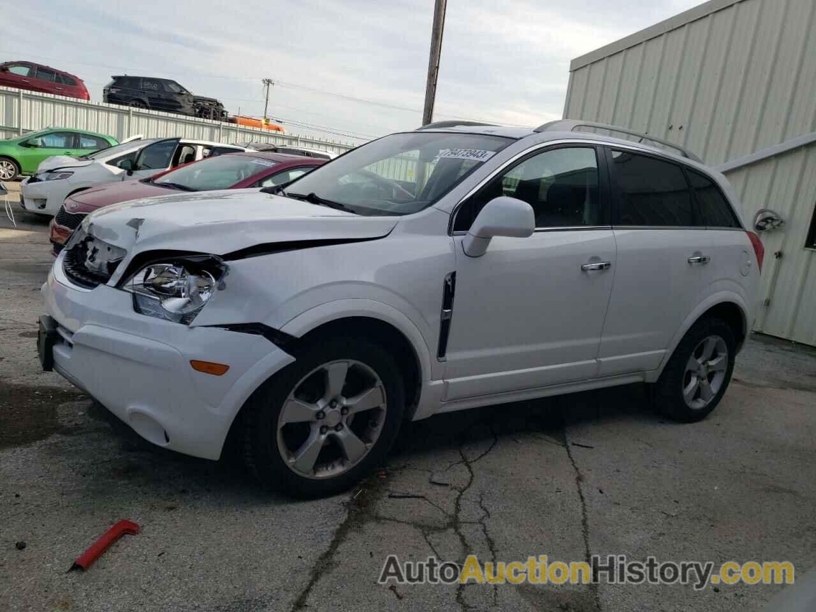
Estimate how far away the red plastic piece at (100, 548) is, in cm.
261.3
